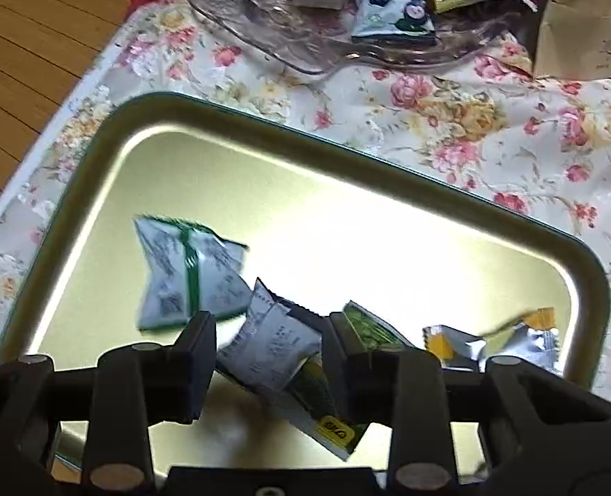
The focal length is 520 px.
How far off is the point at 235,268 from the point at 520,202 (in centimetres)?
17.3

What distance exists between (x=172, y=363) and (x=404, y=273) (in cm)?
20.1

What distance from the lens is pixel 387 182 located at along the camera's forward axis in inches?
11.40

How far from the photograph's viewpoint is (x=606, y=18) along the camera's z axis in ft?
0.851

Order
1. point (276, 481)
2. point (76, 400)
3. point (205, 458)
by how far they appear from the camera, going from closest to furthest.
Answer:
point (276, 481), point (76, 400), point (205, 458)

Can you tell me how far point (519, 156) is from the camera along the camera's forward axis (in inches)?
11.64

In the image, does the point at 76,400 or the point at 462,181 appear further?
the point at 462,181

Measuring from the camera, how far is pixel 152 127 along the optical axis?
0.299 metres

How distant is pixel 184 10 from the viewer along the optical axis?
1.002 ft

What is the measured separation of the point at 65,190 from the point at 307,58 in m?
0.155

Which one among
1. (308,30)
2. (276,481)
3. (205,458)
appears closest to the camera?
(276,481)

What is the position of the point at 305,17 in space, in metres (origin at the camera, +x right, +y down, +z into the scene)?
(0.001, -0.145, 0.304)

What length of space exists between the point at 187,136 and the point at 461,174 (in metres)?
0.166

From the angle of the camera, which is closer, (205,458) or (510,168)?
(205,458)

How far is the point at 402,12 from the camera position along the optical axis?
28.6cm

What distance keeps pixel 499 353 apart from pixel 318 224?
0.406 ft

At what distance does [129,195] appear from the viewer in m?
0.292

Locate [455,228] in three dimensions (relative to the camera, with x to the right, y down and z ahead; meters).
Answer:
(0.086, -0.010, 0.290)

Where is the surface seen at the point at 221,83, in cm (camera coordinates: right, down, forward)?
(-5.1, -10.1, 30.6)

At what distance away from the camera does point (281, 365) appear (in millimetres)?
257

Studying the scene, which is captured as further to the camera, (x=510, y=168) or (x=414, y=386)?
(x=510, y=168)

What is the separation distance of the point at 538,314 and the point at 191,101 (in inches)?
8.96

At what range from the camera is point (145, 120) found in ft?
0.967
